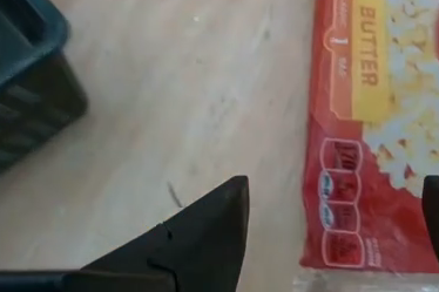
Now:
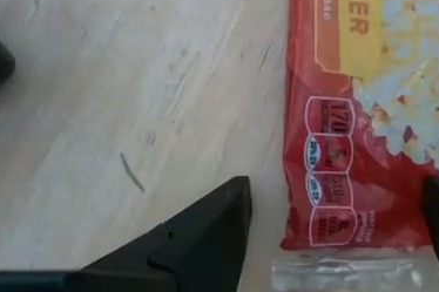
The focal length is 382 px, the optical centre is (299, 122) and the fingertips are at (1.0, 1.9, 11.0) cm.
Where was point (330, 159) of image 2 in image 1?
[341, 191]
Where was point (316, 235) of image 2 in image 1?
[329, 255]
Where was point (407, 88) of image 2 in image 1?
[407, 133]
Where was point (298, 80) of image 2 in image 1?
[317, 124]
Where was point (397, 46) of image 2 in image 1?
[403, 95]
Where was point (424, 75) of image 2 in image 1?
[421, 123]
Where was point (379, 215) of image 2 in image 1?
[384, 241]
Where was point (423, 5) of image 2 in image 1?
[422, 65]
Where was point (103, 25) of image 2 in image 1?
[159, 73]
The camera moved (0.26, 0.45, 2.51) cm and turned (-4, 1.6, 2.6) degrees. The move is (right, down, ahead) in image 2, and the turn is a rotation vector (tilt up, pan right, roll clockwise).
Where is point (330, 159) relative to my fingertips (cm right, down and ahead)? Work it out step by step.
Same point in image 1: (341, 191)
Lens distortion: small
Corrected for the turn = (341, 191) rotated by (4, -1.6, -2.6) degrees = (332, 162)
Shift in y = 162 - 159 = 3 px, too small to triangulate
Estimated depth ≈ 10.7 cm
Right of the camera = (x - centre x) × depth / focal length = (330 - 299) × 10.7 / 382 = 0.9 cm
Down from the camera = (y - centre y) × depth / focal length = (159 - 122) × 10.7 / 382 = 1.0 cm
From the fingertips = (right, down, depth) - fingertips = (0.9, 1.0, 10.7) - (1.0, 1.9, 11.0) = (-0.1, -0.9, -0.3) cm
If I closed now, would that point be between the fingertips? yes
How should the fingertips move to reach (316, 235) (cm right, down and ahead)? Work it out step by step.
Same point in image 1: (329, 255)
Lens distortion: small, but the shift is too small to rely on once the turn is undone
Estimated depth ≈ 10.1 cm
Right of the camera = (x - centre x) × depth / focal length = (316 - 299) × 10.1 / 382 = 0.4 cm
Down from the camera = (y - centre y) × depth / focal length = (235 - 122) × 10.1 / 382 = 3.0 cm
From the fingertips = (right, down, depth) - fingertips = (0.4, 3.0, 10.1) - (1.0, 1.9, 11.0) = (-0.6, 1.1, -0.9) cm
If I closed now, would that point be between the fingertips? yes
